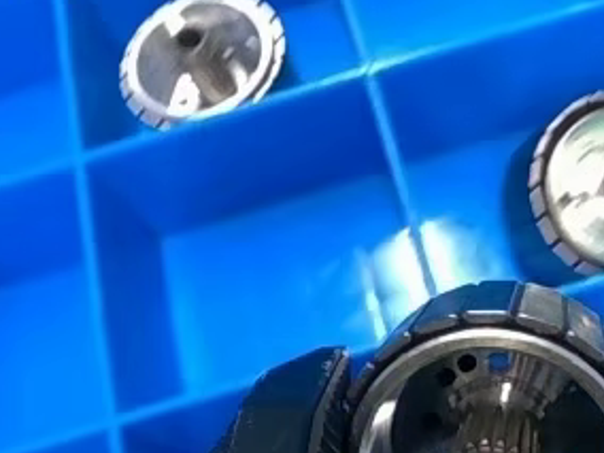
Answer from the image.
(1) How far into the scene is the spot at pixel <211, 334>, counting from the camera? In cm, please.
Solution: 16.2
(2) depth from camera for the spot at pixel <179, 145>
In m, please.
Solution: 0.148
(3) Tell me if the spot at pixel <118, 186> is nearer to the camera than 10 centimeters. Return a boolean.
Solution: false
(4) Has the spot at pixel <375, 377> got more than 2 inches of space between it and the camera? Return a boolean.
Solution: true
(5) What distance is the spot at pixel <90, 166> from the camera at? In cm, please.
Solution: 14.7
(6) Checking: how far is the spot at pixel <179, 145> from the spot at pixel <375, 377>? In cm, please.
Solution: 7.0
